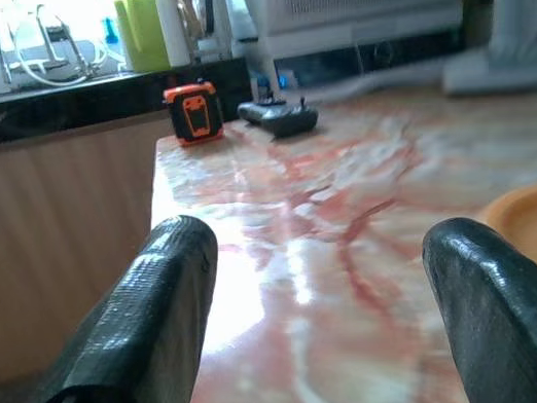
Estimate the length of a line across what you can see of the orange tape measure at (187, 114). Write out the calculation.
Actual size ≈ 7.8 cm
Edges: (170, 119), (219, 105)
Size in pixels = √((219 − 170)² + (119 − 105)²) = 51 px
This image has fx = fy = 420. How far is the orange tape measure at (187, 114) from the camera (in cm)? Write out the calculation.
Distance = focal length × actual size / size in pixels = 420 × 7.8 / 51 = 64.2 cm
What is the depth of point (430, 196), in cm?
35.5
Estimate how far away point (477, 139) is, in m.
0.486
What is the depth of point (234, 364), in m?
0.204
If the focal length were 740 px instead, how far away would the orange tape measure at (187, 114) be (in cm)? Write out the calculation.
Distance = focal length × actual size / size in pixels = 740 × 7.8 / 51 = 113.2 cm
